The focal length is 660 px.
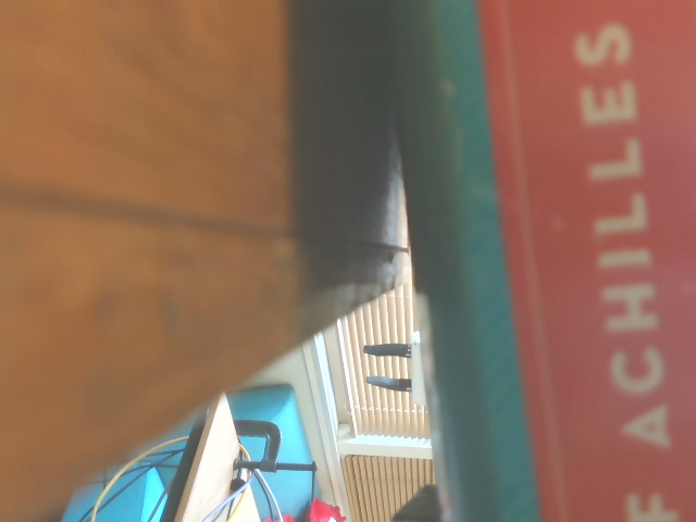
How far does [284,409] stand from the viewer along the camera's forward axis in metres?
2.257

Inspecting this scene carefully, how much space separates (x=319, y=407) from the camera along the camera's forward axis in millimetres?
2433

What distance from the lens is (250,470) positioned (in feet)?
4.110

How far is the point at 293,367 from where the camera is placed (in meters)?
2.295

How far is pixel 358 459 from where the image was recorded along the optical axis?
9.040ft

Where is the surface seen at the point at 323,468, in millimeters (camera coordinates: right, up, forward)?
(-106, -878, 2724)

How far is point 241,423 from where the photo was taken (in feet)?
4.369

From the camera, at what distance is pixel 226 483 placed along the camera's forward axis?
3.873ft

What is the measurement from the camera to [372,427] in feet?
8.609

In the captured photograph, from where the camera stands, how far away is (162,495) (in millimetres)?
1594
